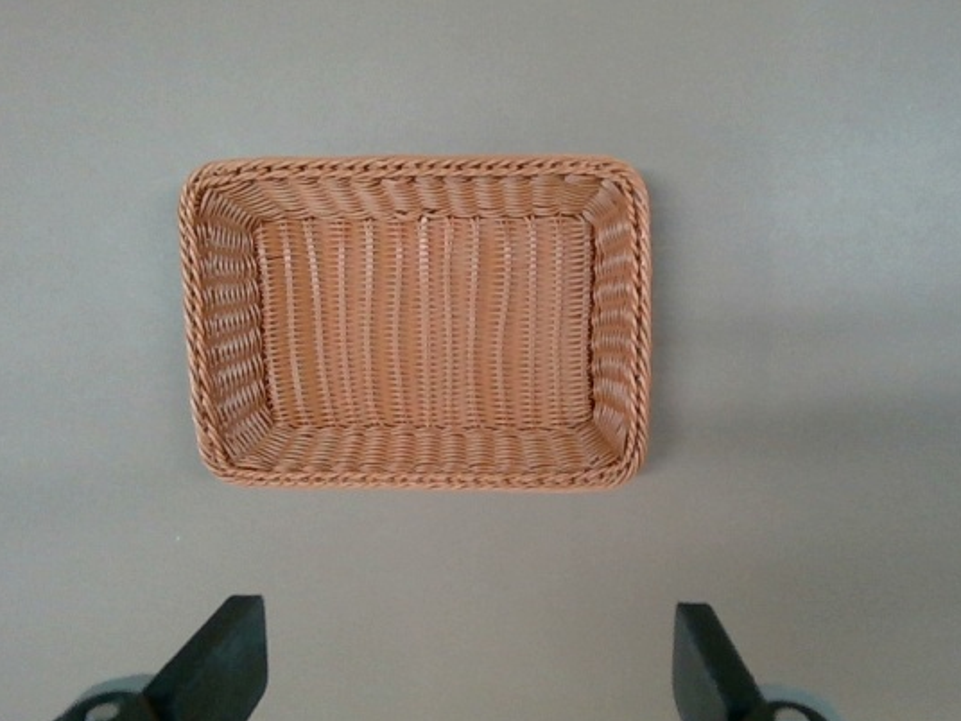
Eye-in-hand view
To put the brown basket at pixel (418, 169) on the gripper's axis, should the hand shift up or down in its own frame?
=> Up
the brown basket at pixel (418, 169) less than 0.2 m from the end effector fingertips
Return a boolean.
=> False
